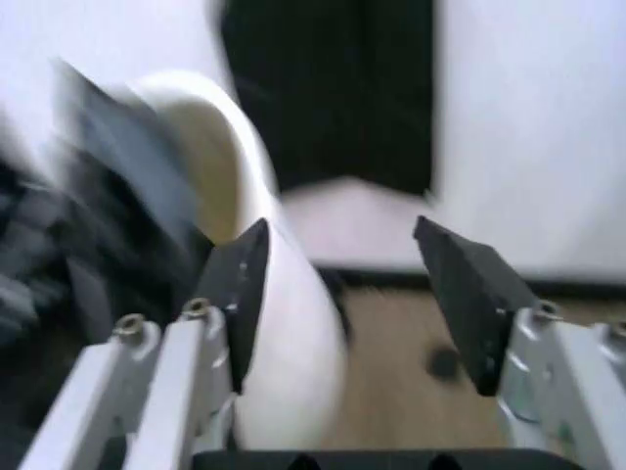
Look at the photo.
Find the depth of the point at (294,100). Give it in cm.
Approx. 48.1 centimetres
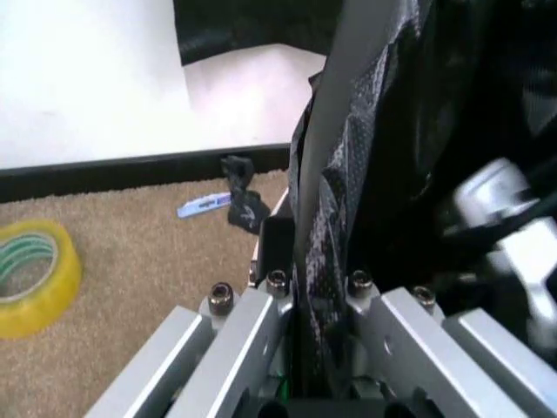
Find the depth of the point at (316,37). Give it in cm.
Approx. 44.2 centimetres
